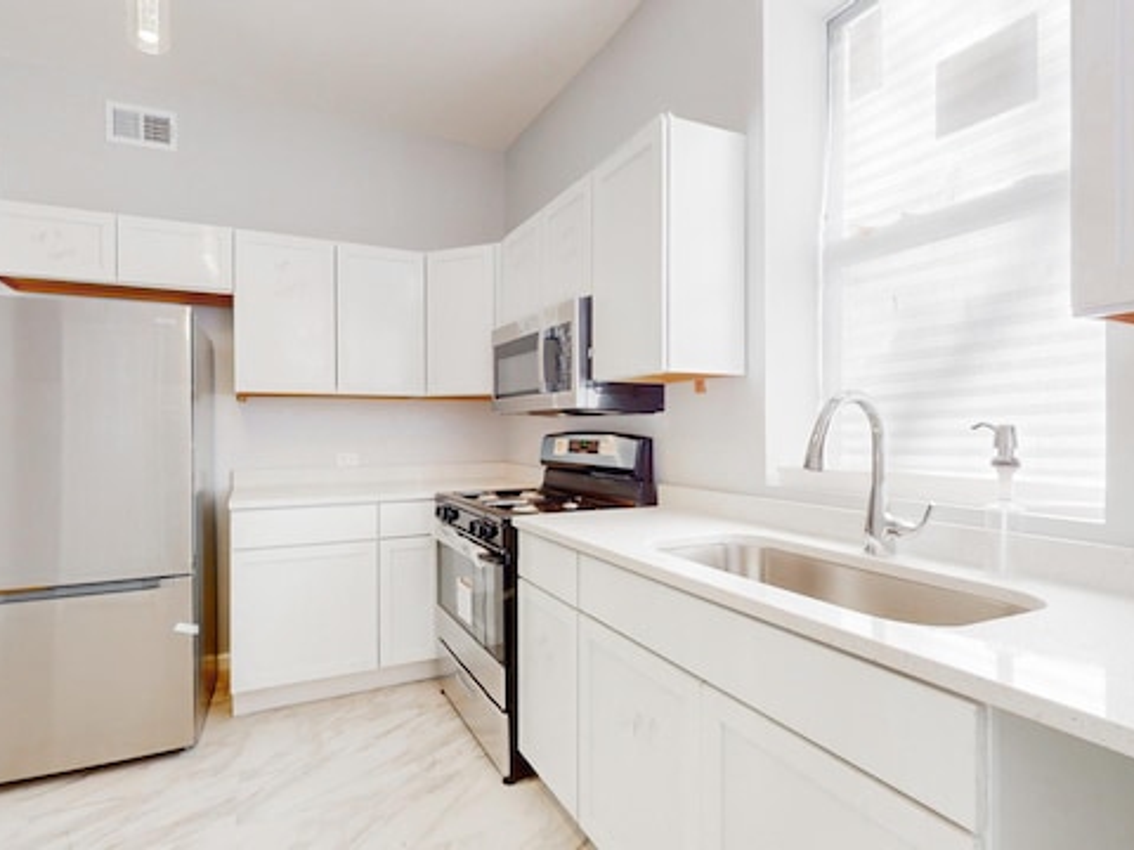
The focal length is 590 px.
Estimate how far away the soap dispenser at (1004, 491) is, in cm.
118.1
